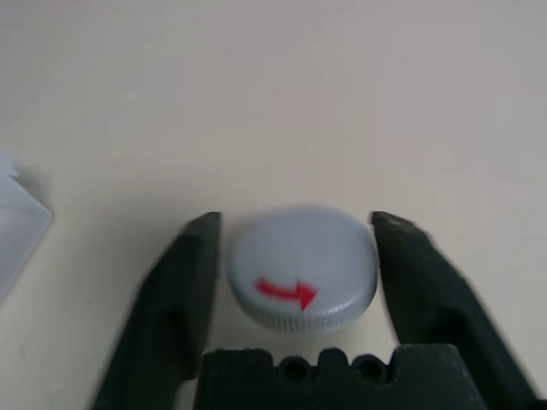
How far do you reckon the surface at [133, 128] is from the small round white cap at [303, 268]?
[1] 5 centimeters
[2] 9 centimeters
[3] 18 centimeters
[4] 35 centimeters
3
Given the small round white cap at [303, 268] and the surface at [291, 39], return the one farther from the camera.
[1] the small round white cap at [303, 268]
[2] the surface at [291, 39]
2
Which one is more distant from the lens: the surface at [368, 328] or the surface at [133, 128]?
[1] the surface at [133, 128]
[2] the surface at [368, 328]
1
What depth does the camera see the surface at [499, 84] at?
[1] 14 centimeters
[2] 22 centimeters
2
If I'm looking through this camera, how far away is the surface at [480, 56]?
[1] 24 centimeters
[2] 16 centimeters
1
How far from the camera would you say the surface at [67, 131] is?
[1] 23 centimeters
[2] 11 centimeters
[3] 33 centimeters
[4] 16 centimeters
1
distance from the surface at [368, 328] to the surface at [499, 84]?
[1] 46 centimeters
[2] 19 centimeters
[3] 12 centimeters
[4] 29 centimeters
2
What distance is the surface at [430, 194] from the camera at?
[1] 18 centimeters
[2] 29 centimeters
1
